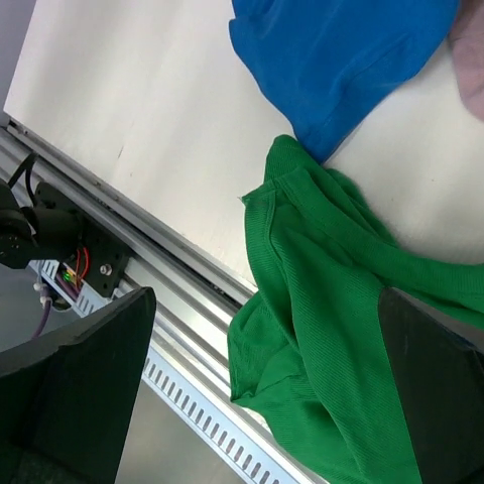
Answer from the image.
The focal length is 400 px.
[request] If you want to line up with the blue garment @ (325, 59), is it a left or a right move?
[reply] right
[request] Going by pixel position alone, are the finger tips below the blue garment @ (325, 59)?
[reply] yes
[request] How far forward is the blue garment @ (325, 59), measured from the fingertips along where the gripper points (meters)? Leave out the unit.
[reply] 0.225
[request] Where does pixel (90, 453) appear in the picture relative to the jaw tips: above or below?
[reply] below
